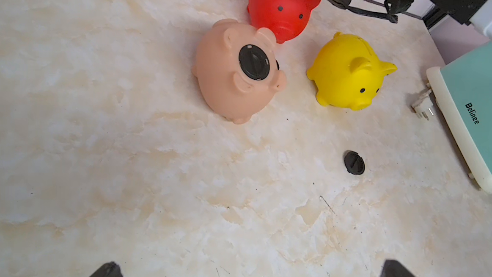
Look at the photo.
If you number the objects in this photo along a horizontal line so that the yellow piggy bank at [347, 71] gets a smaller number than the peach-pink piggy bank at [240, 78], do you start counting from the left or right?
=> Right.
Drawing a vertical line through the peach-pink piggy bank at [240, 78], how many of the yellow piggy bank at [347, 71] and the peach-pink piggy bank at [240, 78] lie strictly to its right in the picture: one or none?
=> One.
